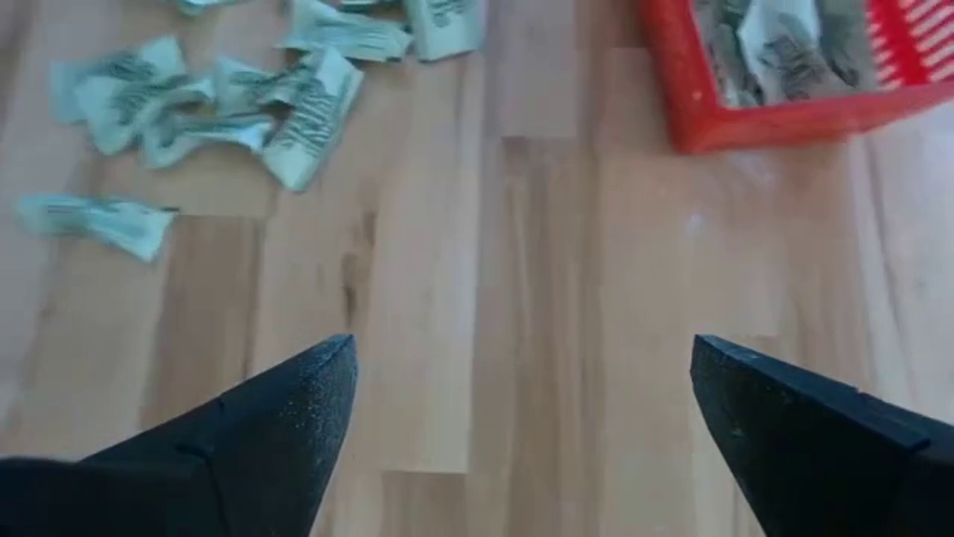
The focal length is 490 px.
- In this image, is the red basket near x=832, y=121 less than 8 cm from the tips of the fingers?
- No
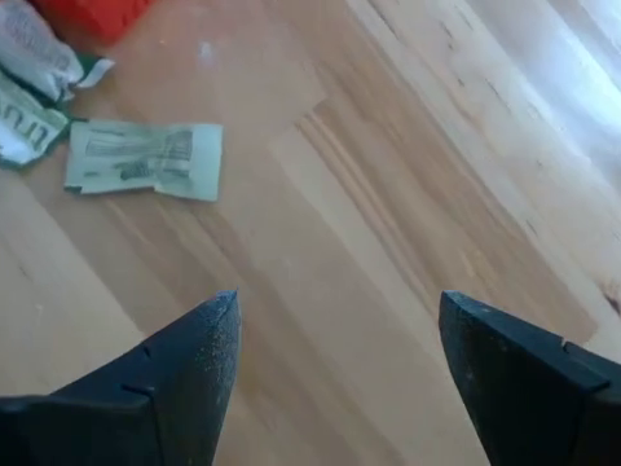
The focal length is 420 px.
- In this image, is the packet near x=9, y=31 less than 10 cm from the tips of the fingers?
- No
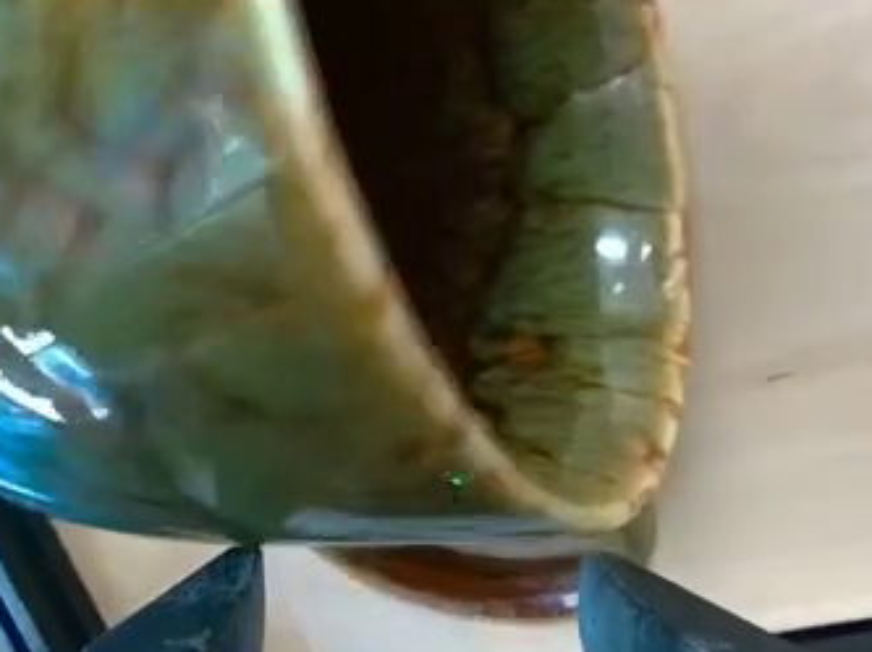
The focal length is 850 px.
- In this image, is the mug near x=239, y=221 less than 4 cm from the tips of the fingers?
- No
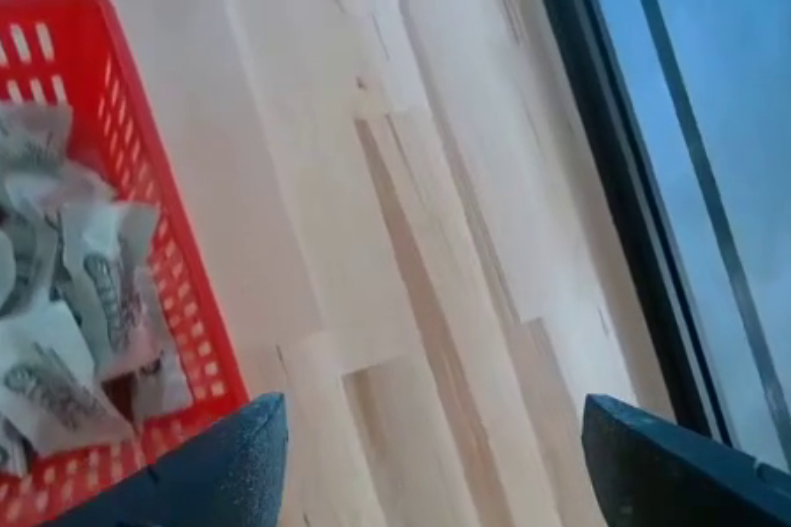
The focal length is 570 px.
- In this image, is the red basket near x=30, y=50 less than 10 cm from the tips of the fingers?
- No
